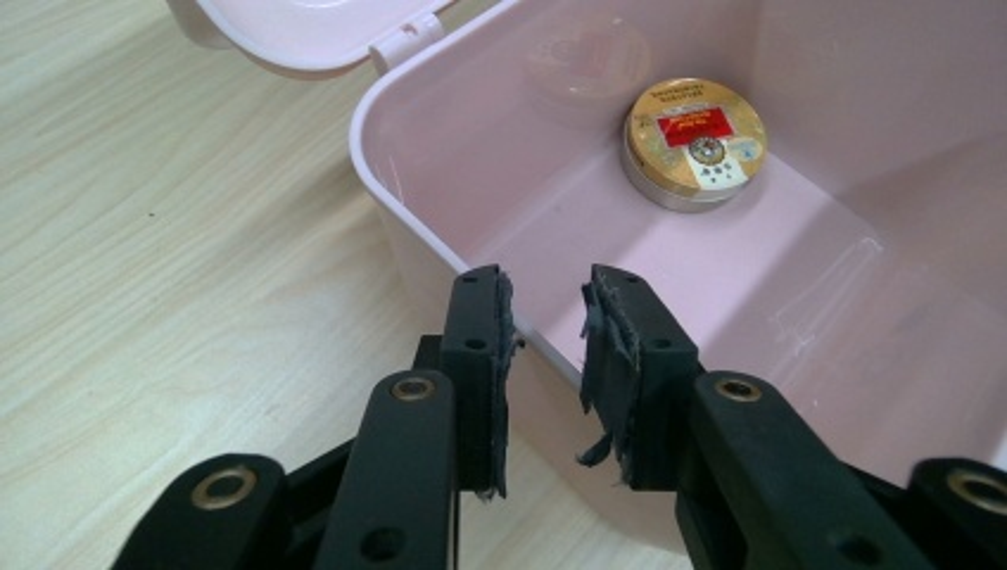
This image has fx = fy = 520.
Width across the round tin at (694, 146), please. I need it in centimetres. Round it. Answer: Approximately 7 centimetres.
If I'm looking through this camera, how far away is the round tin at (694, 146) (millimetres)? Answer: I'd say 253 millimetres.
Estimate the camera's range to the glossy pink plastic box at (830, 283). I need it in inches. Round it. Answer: About 10 inches.
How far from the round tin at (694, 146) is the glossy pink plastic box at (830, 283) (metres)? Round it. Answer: Close to 0.10 metres.
